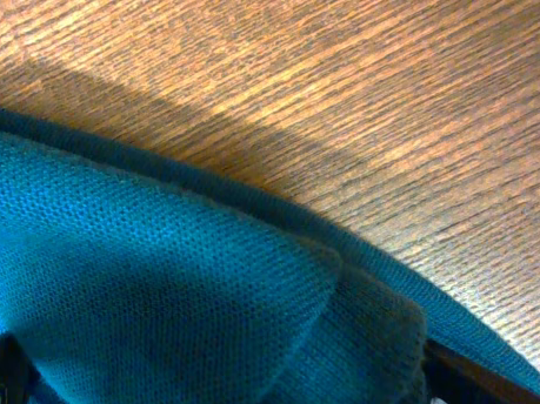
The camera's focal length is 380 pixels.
1. Alignment to the blue garment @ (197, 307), two components please: lateral and vertical.
5 mm left and 22 mm up
2. Work out how far the blue garment is from the camera's viewpoint.
76 mm
